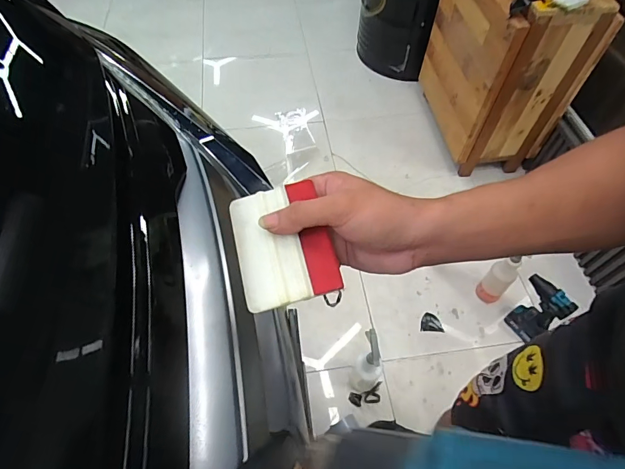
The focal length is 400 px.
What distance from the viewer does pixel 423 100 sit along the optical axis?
2.058 m

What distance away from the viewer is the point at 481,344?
1400 mm

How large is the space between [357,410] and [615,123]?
1.472 meters

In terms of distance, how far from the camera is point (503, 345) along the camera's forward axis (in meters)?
1.352

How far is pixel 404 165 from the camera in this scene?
1835mm

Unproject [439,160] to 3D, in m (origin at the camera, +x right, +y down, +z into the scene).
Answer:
(0.596, -0.346, 1.865)

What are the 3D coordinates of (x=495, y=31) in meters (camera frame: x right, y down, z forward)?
(0.604, -0.672, 1.311)

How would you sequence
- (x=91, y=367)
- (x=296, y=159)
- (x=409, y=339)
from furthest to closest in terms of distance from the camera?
(x=296, y=159)
(x=409, y=339)
(x=91, y=367)

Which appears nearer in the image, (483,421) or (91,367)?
(483,421)

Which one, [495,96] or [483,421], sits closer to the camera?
[483,421]

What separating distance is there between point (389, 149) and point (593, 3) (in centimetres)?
89.3

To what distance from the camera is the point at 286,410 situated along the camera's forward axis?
0.434 meters

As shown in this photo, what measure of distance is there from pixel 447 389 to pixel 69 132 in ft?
4.053

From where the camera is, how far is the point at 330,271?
304 mm

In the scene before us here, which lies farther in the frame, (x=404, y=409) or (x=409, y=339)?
(x=409, y=339)

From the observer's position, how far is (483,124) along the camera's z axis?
1544 millimetres

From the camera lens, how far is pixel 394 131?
1953mm

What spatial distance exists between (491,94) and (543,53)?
19.8cm

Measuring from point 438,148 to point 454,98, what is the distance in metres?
0.360

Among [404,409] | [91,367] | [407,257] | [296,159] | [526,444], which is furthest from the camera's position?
[296,159]

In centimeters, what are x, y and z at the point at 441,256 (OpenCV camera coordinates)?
(10.4, 1.8, 31.8)

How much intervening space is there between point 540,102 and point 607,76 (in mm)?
224

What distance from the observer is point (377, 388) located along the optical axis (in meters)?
1.291
